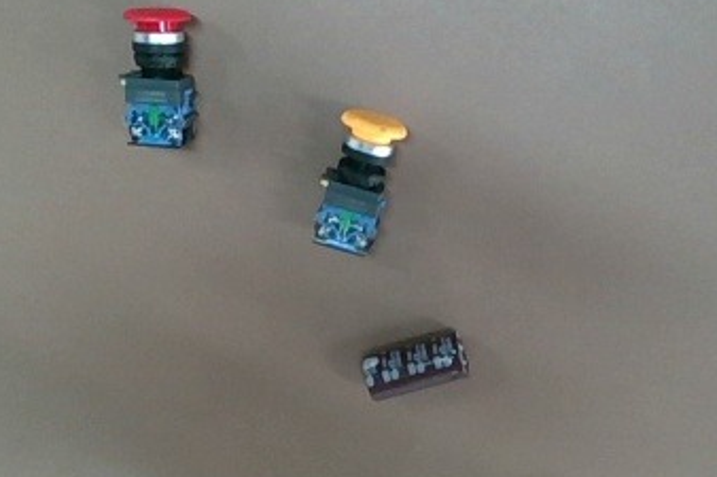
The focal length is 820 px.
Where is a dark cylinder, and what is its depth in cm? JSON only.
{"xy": [416, 363], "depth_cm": 50.5}
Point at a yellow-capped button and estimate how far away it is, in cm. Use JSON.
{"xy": [363, 179], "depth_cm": 47.3}
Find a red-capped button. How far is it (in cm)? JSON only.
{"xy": [158, 77], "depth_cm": 47.2}
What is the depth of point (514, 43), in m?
0.47
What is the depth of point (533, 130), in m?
0.48
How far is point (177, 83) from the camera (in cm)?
46.8
